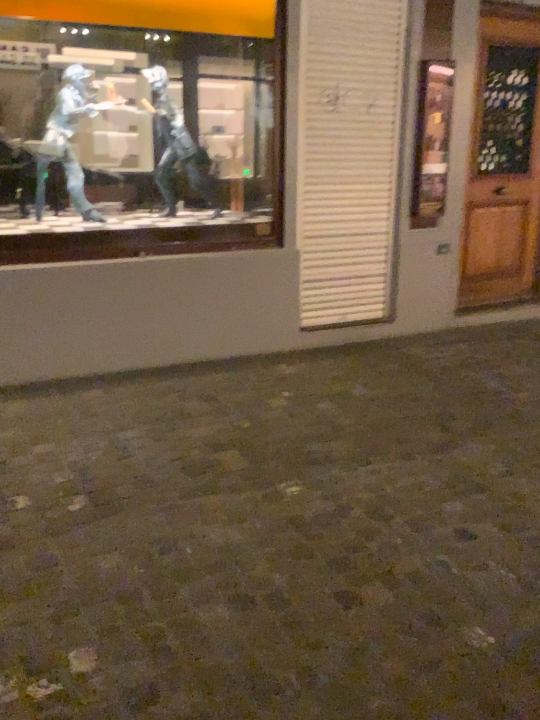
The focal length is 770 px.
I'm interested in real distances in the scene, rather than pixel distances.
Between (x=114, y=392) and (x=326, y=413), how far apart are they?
114 centimetres

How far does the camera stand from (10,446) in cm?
343

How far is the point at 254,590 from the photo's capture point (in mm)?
2498

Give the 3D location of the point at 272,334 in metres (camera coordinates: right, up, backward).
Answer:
(0.02, 0.16, -4.87)

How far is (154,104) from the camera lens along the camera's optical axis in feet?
14.9

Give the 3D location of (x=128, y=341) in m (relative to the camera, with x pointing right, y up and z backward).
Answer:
(-0.81, 0.11, -4.43)

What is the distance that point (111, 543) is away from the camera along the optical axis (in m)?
2.72

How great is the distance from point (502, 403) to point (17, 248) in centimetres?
276

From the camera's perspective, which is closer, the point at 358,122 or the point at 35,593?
the point at 35,593

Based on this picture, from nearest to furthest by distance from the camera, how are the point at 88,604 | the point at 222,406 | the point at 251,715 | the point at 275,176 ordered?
the point at 251,715 < the point at 88,604 < the point at 222,406 < the point at 275,176

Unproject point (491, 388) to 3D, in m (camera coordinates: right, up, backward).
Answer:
(1.28, -0.16, -4.40)

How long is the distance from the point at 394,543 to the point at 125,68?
3.14m

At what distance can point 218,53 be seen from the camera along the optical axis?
4536 millimetres

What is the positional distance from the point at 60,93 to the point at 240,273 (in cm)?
145

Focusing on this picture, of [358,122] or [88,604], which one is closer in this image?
[88,604]

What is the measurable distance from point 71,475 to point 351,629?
4.63 feet

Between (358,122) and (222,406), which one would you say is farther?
(358,122)

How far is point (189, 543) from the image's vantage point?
274 centimetres

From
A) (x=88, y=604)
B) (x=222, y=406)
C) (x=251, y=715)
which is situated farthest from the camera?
(x=222, y=406)

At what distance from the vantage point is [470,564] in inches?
106

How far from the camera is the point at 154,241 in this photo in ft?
14.7

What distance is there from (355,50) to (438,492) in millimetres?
2967

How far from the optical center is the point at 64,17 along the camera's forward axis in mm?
3894
